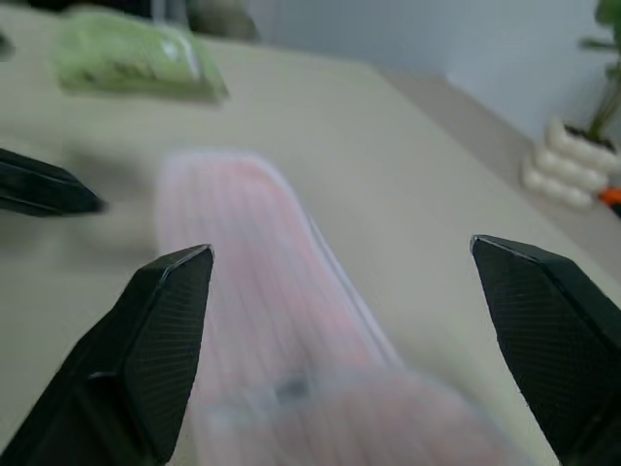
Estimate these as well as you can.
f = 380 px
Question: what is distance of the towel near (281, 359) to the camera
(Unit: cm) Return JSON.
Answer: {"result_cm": 20}

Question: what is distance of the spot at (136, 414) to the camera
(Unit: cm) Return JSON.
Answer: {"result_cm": 6}

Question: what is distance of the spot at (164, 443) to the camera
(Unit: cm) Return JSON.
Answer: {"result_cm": 7}

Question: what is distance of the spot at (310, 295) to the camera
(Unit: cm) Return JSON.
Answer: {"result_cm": 24}

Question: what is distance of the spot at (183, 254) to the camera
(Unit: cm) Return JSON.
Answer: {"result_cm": 9}

